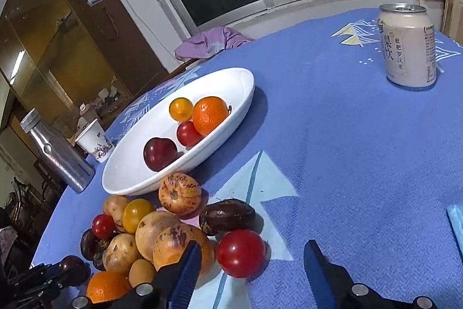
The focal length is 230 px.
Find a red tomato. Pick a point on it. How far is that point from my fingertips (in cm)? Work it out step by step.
Where the fingertips would meet: at (255, 250), depth ~ 12.9 cm
Red tomato: at (241, 252), depth ~ 13.4 cm
Forward = object depth - fingertip depth = 13.4 - 12.9 = 0.5 cm
Right of the fingertips ~ -0.8 cm
Down from the fingertips ~ 0.3 cm
Straight-line distance = sqrt(forward**2 + right**2 + down**2) = sqrt(0.5**2 + (-0.8)**2 + 0.3**2) = 1.0 cm
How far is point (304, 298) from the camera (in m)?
0.123
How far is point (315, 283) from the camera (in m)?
0.094
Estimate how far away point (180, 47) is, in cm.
103.6
